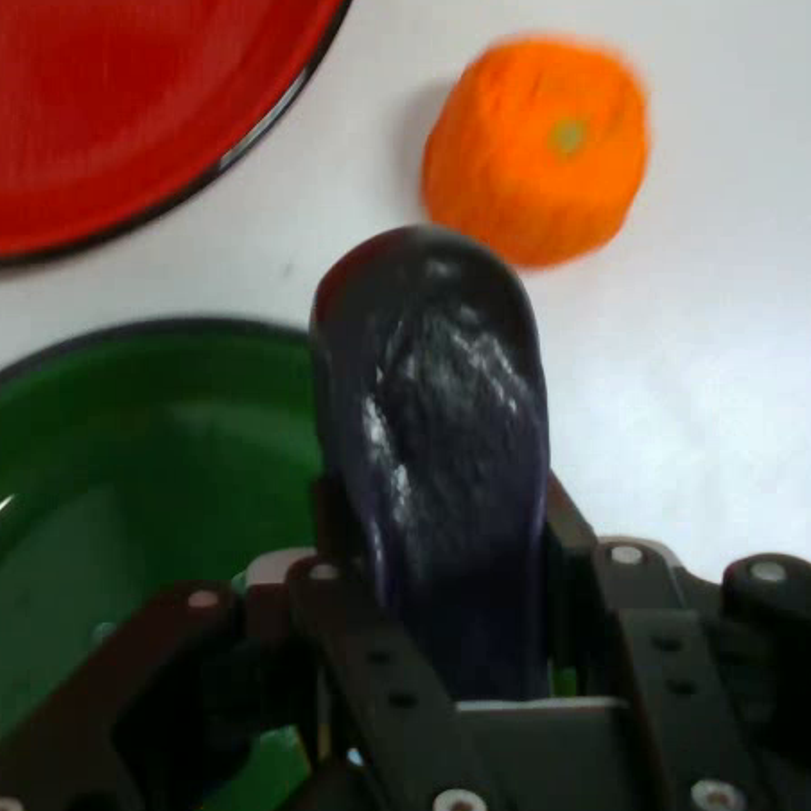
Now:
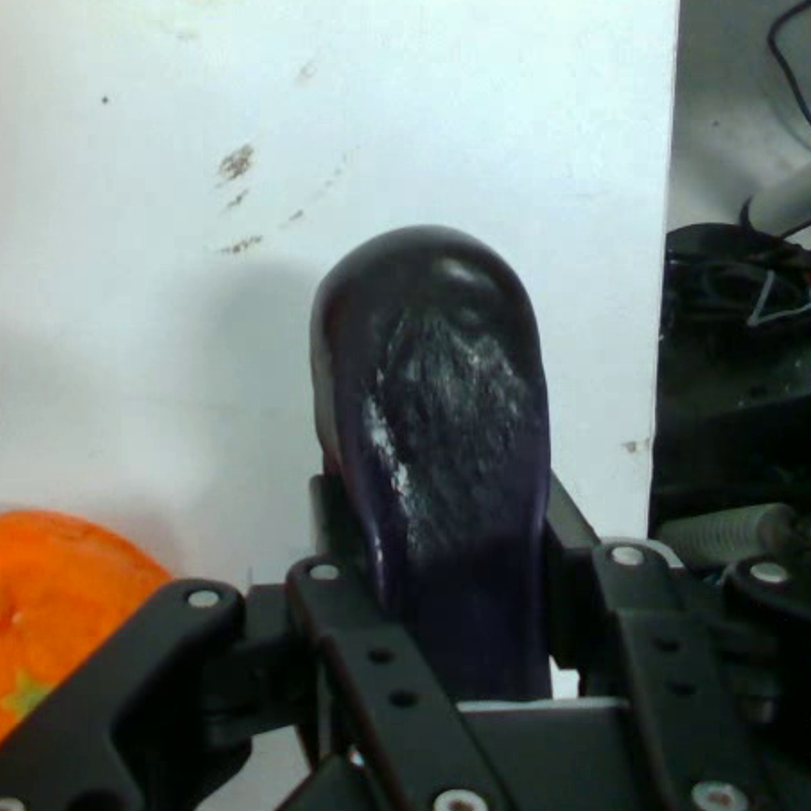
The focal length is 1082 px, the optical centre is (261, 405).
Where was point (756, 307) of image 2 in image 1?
out of view
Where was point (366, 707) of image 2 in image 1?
on the gripper
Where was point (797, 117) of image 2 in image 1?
out of view
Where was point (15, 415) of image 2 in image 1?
[437, 33]
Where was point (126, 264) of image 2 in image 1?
out of view
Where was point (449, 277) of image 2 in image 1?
moved
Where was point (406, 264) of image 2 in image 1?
moved
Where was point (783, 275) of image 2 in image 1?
out of view
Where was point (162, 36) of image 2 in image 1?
out of view
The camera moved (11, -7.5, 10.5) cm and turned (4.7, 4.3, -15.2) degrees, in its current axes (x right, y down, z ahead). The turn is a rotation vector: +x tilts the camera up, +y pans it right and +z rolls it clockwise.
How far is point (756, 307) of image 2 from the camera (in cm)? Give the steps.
In image 1: out of view, so can't triangulate
Estimated depth ≈ 70.7 cm
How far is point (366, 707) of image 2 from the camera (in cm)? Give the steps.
In image 1: it moves with the camera, so can't triangulate
Estimated depth ≈ 11.0 cm
